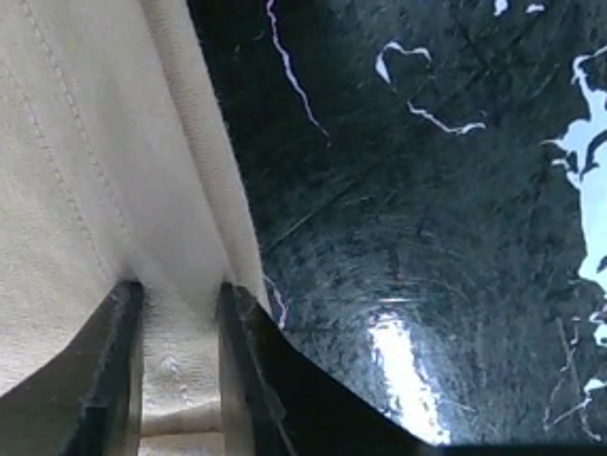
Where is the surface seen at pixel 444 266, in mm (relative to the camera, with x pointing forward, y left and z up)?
(156, -25, -7)

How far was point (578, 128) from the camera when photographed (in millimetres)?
144

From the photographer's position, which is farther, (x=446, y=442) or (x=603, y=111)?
(x=446, y=442)

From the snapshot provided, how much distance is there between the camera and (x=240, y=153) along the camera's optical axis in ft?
0.451

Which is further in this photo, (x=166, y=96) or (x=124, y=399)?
(x=166, y=96)

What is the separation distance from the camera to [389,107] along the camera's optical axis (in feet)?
0.449

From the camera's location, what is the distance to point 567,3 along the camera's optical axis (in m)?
0.132

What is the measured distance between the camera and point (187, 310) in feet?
0.489

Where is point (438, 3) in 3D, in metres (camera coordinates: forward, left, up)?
(0.128, -0.020, 0.034)

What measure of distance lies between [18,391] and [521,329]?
0.105m

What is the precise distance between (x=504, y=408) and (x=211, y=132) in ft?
0.295

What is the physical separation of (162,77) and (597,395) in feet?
0.373

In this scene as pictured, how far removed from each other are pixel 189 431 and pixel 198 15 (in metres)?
0.085

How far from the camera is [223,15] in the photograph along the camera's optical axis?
0.407 ft

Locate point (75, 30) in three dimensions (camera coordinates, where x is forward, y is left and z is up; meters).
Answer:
(0.117, 0.033, 0.029)

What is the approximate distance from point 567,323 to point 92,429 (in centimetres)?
11.1

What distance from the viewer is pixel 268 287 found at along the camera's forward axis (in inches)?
6.04

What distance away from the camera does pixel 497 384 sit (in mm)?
175

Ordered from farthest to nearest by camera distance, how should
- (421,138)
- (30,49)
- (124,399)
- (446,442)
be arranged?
(446,442) > (421,138) > (30,49) > (124,399)

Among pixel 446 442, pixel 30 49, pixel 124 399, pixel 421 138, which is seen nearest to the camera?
pixel 124 399

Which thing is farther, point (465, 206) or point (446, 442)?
point (446, 442)

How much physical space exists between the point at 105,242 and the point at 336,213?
4.0cm

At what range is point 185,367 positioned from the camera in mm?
157
